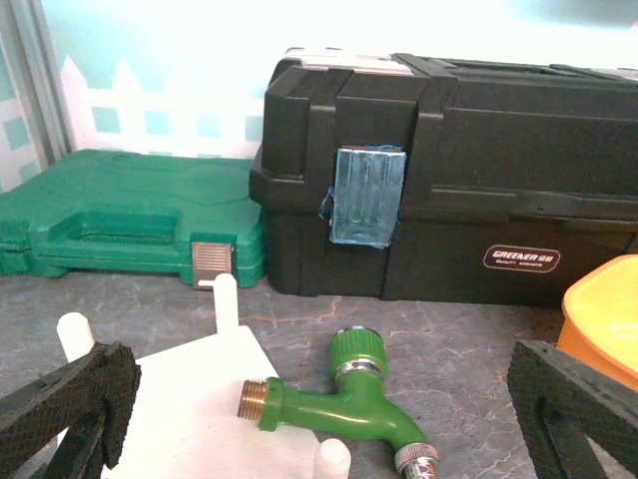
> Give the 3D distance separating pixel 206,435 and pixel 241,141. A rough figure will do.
About 35cm
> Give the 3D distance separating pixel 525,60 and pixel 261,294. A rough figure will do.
About 38cm
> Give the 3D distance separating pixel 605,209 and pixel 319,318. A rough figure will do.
About 23cm
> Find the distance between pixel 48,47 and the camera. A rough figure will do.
About 43cm
